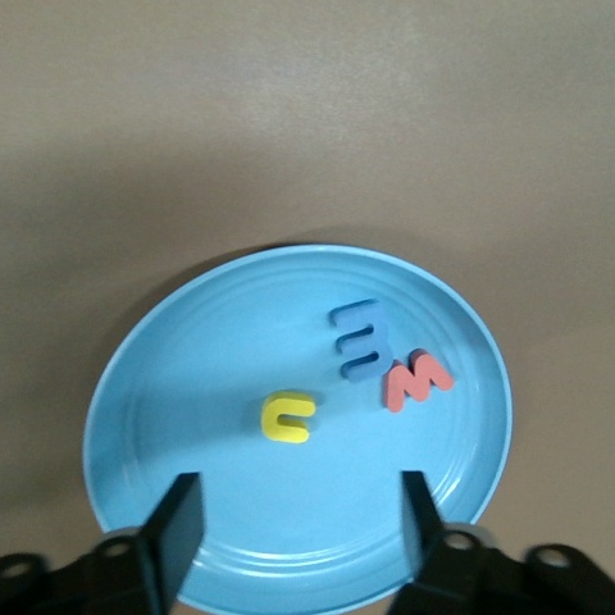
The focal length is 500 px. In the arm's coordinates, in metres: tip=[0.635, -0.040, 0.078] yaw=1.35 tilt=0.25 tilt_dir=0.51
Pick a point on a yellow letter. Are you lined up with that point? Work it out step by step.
Yellow letter: pixel (283, 411)
Going straight down, the gripper lands at: (284, 392)
Offset right in the picture ~ -0.001 m
Offset up in the picture ~ -0.009 m
Picture right, in the arm's axes = (cos(yaw), sin(yaw)) = (cos(1.35), sin(1.35)) = (0.219, 0.976)
Picture up, in the arm's axes = (-sin(yaw), cos(yaw)) = (-0.976, 0.219)
Move = offset right * picture right + offset up * picture up = -0.001 * (0.219, 0.976) + (-0.009) * (-0.976, 0.219) = (0.009, -0.003) m
Target = tip + move = (0.635, -0.040) + (0.009, -0.003) = (0.644, -0.043) m
Distance to move = sqrt(0.009**2 + (-0.003)**2) = 0.009 m
Lined up (within 0.02 m)? 0.009 < 0.02, so yes
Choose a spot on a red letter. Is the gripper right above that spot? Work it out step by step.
Red letter: pixel (415, 381)
Going straight down, the gripper lands at: (284, 392)
Offset right in the picture ~ 0.064 m
Offset up in the picture ~ 0.000 m
Picture right, in the arm's axes = (cos(yaw), sin(yaw)) = (cos(1.35), sin(1.35)) = (0.219, 0.976)
Picture up, in the arm's axes = (-sin(yaw), cos(yaw)) = (-0.976, 0.219)
Move = offset right * picture right + offset up * picture up = 0.064 * (0.219, 0.976) + 0.000 * (-0.976, 0.219) = (0.014, 0.062) m
Target = tip + move = (0.635, -0.040) + (0.014, 0.062) = (0.649, 0.022) m
Distance to move = sqrt(0.014**2 + 0.062**2) = 0.064 m
Lined up (within 0.02 m)? 0.064 >= 0.02, so no
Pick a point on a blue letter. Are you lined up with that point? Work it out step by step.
Blue letter: pixel (364, 340)
Going straight down, the gripper lands at: (284, 392)
Offset right in the picture ~ 0.039 m
Offset up in the picture ~ 0.021 m
Picture right, in the arm's axes = (cos(yaw), sin(yaw)) = (cos(1.35), sin(1.35)) = (0.219, 0.976)
Picture up, in the arm's axes = (-sin(yaw), cos(yaw)) = (-0.976, 0.219)
Move = offset right * picture right + offset up * picture up = 0.039 * (0.219, 0.976) + 0.021 * (-0.976, 0.219) = (-0.012, 0.043) m
Target = tip + move = (0.635, -0.040) + (-0.012, 0.043) = (0.623, 0.003) m
Distance to move = sqrt((-0.012)**2 + 0.043**2) = 0.045 m
Lined up (within 0.02 m)? 0.045 >= 0.02, so no
